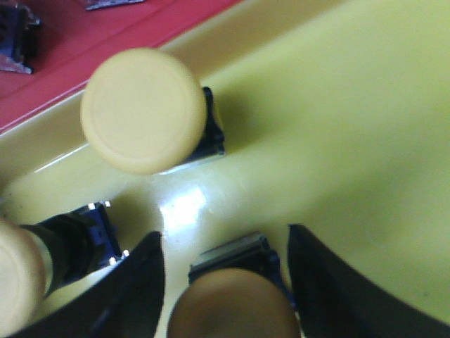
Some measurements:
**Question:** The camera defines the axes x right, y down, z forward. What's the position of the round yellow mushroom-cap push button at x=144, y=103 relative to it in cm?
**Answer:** [-2.4, -1.7, 10.5]

